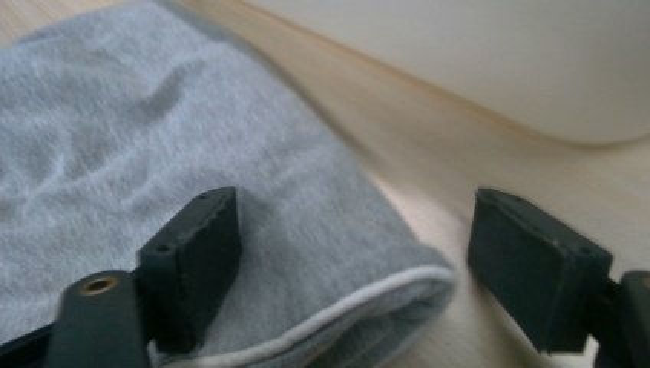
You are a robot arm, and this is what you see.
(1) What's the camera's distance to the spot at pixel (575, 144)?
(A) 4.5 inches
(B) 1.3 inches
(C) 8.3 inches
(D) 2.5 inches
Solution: A
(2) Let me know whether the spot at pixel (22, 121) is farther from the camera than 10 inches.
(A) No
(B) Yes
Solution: A
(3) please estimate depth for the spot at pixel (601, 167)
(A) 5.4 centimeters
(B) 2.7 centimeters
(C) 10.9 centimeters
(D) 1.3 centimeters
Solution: C
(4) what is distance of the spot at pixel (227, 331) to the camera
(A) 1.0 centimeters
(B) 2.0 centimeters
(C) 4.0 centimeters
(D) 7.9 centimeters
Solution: D
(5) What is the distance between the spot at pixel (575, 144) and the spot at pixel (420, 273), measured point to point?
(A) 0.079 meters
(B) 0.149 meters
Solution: A
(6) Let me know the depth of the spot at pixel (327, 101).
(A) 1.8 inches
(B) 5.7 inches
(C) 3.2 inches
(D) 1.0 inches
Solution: B
